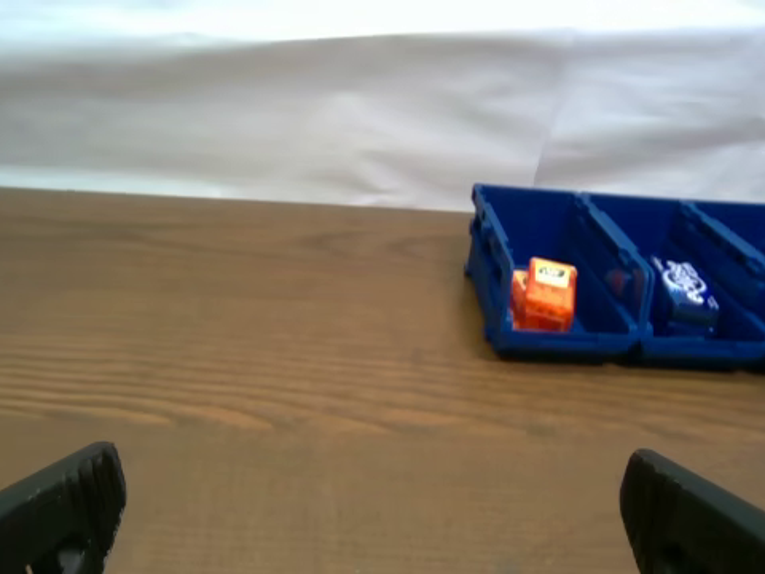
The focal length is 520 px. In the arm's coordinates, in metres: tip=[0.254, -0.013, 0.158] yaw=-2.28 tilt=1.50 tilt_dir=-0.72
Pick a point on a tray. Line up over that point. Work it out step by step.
Tray: at (501, 311)
Spot straight below the gripper: below the picture
Offset right in the picture ≈ 0.097 m
Offset up in the picture ≈ 0.263 m
Picture right, in the arm's axes = (cos(yaw), sin(yaw)) = (cos(-2.28), sin(-2.28)) = (-0.651, -0.759)
Picture up, in the arm's axes = (-sin(yaw), cos(yaw)) = (0.759, -0.651)
Move = offset right × picture right + offset up × picture up = 0.097 × (-0.651, -0.759) + 0.263 × (0.759, -0.651) = (0.136, -0.245) m
Target = tip + move = (0.254, -0.013) + (0.136, -0.245) = (0.390, -0.258) m
Distance to move = √(0.136² + (-0.245)²) = 0.280 m
Lined up before moving (within 0.02 m)? 0.280 ≥ 0.02, so no
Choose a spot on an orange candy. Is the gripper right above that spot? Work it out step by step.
Orange candy: at (549, 294)
Spot straight below the gripper: below the picture
Offset right in the picture ≈ 0.135 m
Offset up in the picture ≈ 0.276 m
Picture right, in the arm's axes = (cos(yaw), sin(yaw)) = (cos(-2.28), sin(-2.28)) = (-0.651, -0.759)
Picture up, in the arm's axes = (-sin(yaw), cos(yaw)) = (0.759, -0.651)
Move = offset right × picture right + offset up × picture up = 0.135 × (-0.651, -0.759) + 0.276 × (0.759, -0.651) = (0.122, -0.282) m
Target = tip + move = (0.254, -0.013) + (0.122, -0.282) = (0.376, -0.295) m
Distance to move = √(0.122² + (-0.282)²) = 0.307 m
Lined up (within 0.02 m)? 0.307 ≥ 0.02, so no
